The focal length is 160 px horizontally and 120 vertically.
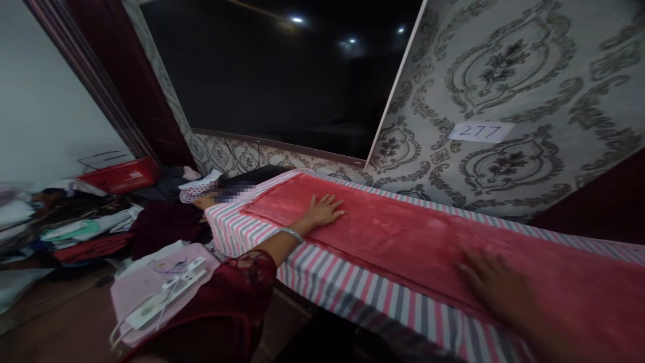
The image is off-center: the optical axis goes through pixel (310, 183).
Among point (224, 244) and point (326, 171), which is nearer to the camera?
point (224, 244)

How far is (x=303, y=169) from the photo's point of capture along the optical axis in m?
0.93

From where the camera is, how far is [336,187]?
68.8 cm

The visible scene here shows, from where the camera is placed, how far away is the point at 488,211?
0.63 metres

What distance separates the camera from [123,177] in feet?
3.87

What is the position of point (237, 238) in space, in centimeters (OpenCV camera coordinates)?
(-22.2, 22.5, 49.4)

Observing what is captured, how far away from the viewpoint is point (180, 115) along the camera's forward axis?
4.094 ft

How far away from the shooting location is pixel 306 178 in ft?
2.41

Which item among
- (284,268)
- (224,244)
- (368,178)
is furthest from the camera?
(368,178)

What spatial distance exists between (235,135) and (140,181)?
35.78 inches

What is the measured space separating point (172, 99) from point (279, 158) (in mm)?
1042

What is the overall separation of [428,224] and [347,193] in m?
0.28

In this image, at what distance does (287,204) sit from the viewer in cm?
57.1

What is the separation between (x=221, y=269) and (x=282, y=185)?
0.45 meters

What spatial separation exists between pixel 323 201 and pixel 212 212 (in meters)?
0.38

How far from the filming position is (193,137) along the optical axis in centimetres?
140.9

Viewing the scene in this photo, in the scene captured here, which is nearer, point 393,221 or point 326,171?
point 393,221

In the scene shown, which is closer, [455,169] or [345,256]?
[345,256]

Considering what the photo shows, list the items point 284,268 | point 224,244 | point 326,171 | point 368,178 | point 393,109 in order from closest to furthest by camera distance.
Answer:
point 284,268 → point 393,109 → point 224,244 → point 368,178 → point 326,171

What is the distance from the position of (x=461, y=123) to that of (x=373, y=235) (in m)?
0.54

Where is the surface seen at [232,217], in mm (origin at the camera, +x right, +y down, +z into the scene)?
(-254, 152, 525)

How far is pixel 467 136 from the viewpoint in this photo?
1.739ft

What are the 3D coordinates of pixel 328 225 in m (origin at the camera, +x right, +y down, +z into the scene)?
(0.053, 0.170, 0.477)
